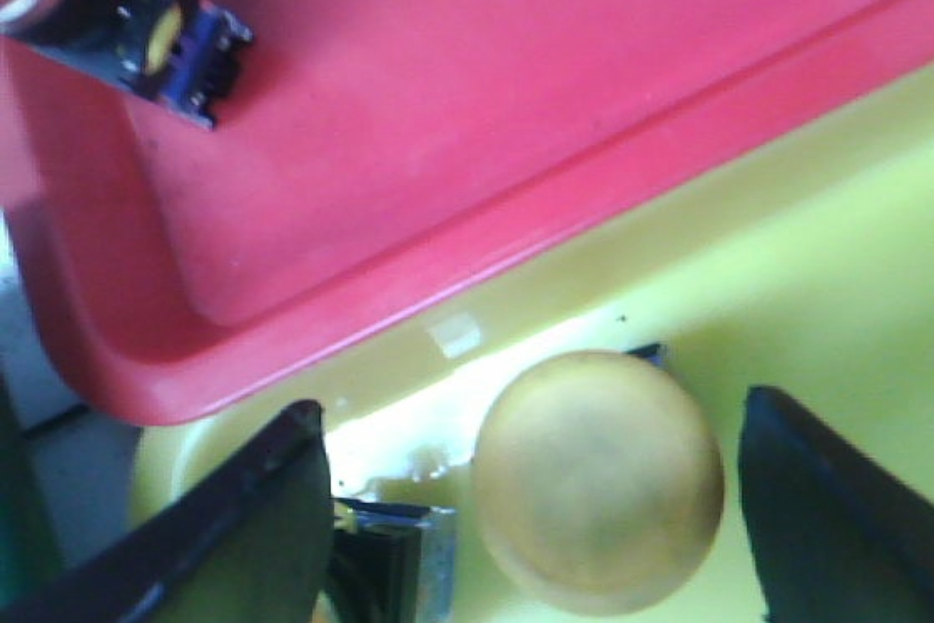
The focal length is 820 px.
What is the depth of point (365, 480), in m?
0.207
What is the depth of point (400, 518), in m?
0.181
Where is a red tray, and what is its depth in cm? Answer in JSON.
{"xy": [503, 70], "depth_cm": 21.4}
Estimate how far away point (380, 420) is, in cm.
20.8
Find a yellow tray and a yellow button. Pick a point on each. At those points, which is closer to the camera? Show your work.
Yellow tray: at (903, 271), depth ≈ 18.8 cm
Yellow button: at (597, 480), depth ≈ 12.1 cm
Comparison: 12.1 < 18.8
Closer: yellow button
